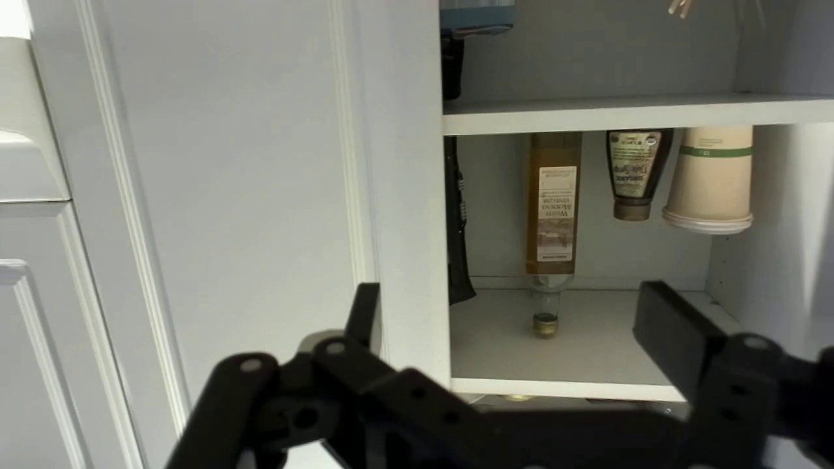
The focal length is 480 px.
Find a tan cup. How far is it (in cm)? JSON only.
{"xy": [707, 204], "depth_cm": 51.2}
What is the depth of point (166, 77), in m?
0.423
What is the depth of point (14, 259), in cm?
50.3
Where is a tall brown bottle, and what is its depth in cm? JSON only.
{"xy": [554, 147], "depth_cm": 51.9}
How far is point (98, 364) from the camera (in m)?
0.526
